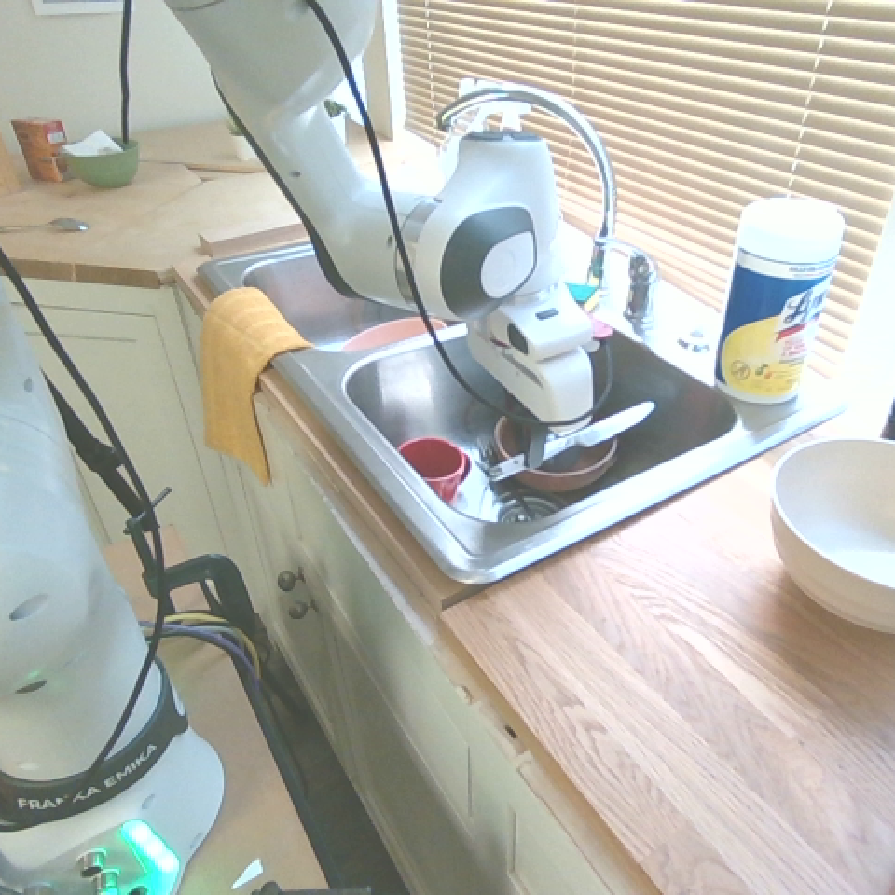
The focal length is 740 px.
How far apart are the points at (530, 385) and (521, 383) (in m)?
0.02
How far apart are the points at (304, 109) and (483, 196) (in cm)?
16.9
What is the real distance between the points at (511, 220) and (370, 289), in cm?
13.1
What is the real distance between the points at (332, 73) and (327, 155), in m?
0.15
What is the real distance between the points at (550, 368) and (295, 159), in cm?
26.6
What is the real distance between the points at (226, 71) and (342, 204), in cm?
17.7
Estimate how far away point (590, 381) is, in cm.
67.1
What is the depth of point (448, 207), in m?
0.57
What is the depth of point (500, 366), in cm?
76.5
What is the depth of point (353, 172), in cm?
59.9
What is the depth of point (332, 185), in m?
0.58
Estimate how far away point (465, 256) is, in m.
0.56
